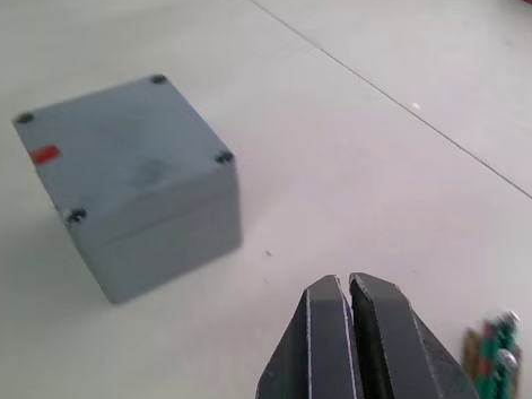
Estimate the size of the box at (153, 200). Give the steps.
Actual size ≈ 9.3 cm
Edges: (100, 91), (187, 270)
Size in the image = √((187 − 100)² + (270 − 91)²) = 199 px
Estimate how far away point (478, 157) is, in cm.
28.6
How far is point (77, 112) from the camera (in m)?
0.198
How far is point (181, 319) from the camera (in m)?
0.205
